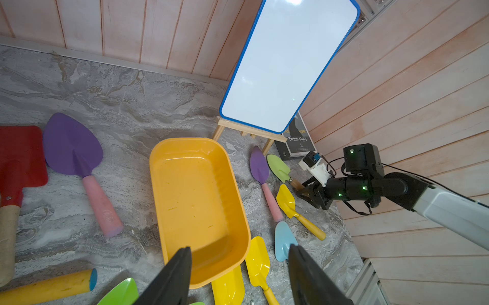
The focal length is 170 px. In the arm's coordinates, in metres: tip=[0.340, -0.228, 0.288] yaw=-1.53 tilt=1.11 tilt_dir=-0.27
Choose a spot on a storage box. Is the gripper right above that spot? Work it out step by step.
Storage box: pixel (192, 200)
Where the gripper would land: (156, 262)
Error right in the image ≈ 0.047 m
Error up in the image ≈ 0.106 m
Image right, in the arm's axes = (cos(yaw), sin(yaw)) = (cos(-1.53), sin(-1.53)) = (0.041, -0.999)
Image up, in the arm's axes = (-sin(yaw), cos(yaw)) = (0.999, 0.041)
Move = error right * image right + error up * image up = 0.047 * (0.041, -0.999) + 0.106 * (0.999, 0.041) = (0.108, -0.043) m
Target = tip + move = (0.340, -0.228) + (0.108, -0.043) = (0.448, -0.271) m
Length of the move = sqrt(0.108^2 + (-0.043)^2) = 0.116 m
Lined up (within 0.02 m)? 0.116 >= 0.02, so no
